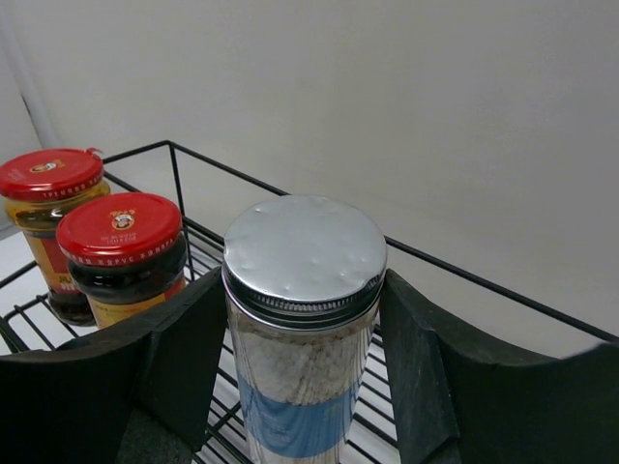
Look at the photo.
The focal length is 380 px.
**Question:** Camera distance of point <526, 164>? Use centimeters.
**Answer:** I'd say 32.8cm.

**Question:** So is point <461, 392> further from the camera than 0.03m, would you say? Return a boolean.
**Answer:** true

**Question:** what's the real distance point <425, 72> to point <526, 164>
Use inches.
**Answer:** It's about 4.7in.

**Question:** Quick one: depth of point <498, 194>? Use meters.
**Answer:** I'd estimate 0.352m.

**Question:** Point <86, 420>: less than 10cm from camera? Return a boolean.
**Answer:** true

